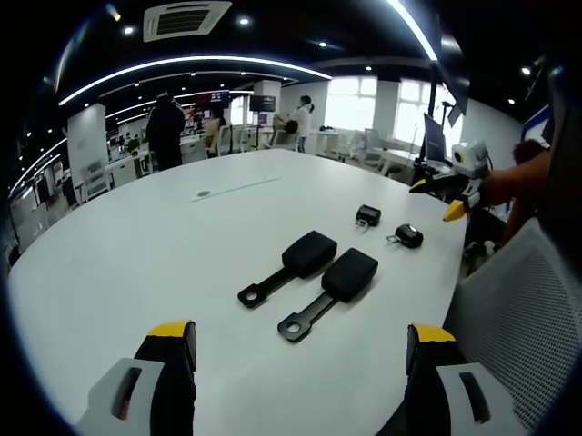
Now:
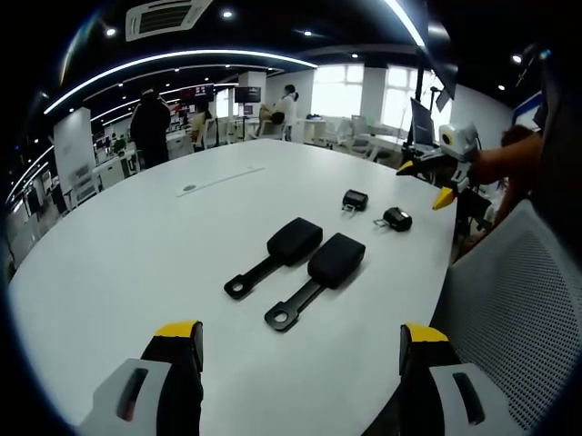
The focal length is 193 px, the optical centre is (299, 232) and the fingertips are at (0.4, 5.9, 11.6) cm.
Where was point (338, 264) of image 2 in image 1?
[351, 279]
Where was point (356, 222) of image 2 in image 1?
[369, 238]
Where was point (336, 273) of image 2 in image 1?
[349, 288]
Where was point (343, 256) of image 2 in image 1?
[356, 271]
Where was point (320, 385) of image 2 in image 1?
[329, 395]
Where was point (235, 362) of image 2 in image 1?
[245, 369]
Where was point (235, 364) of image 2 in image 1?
[245, 371]
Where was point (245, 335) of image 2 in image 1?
[257, 343]
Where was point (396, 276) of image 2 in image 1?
[406, 292]
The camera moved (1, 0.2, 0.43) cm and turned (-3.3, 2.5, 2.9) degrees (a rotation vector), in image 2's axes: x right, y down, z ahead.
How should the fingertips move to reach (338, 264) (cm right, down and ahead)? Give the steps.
In image 1: (351, 279)
Lens distortion: small
Without the rotation = (351, 279) rotated by (3.3, -2.5, -2.9) degrees = (343, 265)
Disparity in x = 343 − 338 = 5 px, too small to triangulate
Estimated depth ≈ 22.8 cm
Right of the camera ≈ 4.7 cm
Down from the camera ≈ 3.9 cm
Offset = (right, down, depth) − fingertips = (4.7, 3.9, 22.8) − (0.4, 5.9, 11.6) = (4.3, -2.0, 11.2) cm
Between the fingers? no
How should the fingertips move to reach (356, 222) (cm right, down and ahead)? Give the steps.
In image 1: (369, 238)
Lens distortion: small
Without the rotation = (369, 238) rotated by (3.3, -2.5, -2.9) degrees = (360, 224)
Disparity in x = 360 − 356 = 4 px, too small to triangulate
Estimated depth ≈ 35.1 cm
Right of the camera ≈ 10.7 cm
Down from the camera ≈ -1.9 cm
Offset = (right, down, depth) − fingertips = (10.7, -1.9, 35.1) − (0.4, 5.9, 11.6) = (10.3, -7.8, 23.5) cm
Between the fingers? no
